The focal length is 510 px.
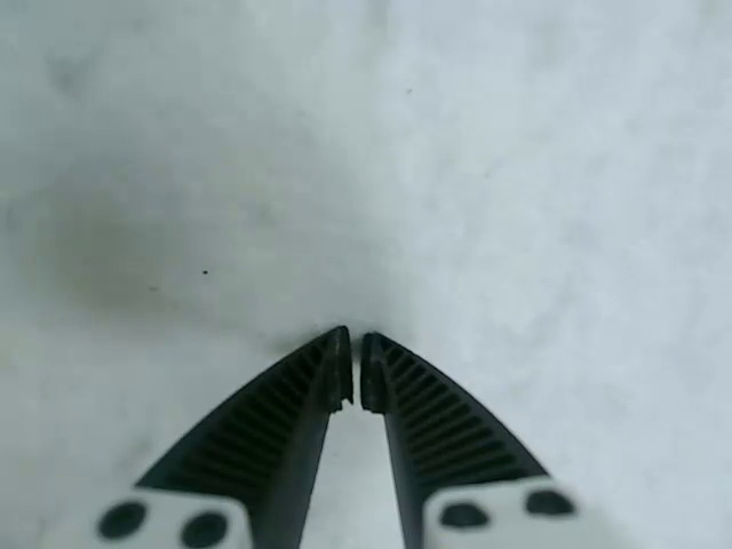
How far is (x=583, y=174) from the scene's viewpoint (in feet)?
0.327

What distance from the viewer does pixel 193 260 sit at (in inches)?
4.40

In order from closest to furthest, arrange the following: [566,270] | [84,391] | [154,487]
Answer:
[154,487] → [566,270] → [84,391]

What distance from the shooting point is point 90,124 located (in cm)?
9.9

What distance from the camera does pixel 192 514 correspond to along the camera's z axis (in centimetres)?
7.4

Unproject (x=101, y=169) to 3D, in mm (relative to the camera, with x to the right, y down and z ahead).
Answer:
(-55, -21, 103)

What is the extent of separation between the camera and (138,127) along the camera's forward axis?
0.099 meters

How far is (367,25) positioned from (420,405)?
70 mm

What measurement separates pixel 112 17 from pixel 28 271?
0.059 m

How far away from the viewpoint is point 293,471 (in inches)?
3.59

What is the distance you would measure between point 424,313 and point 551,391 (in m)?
0.037

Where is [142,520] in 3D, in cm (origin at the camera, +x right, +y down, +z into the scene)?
(-3.3, 3.5, 7.3)

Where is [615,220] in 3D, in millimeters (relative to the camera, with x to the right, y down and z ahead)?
(48, -11, 104)

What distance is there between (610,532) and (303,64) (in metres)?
0.089

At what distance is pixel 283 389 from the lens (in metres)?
0.104

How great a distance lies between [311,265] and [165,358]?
45mm

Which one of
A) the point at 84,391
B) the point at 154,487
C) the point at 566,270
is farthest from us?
the point at 84,391

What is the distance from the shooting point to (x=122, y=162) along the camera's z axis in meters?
0.102

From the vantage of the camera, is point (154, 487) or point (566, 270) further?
point (566, 270)

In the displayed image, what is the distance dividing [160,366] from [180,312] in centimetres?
1.7

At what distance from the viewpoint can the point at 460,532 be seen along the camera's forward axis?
0.072 metres

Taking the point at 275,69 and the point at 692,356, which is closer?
the point at 275,69

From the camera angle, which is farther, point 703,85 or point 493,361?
point 493,361
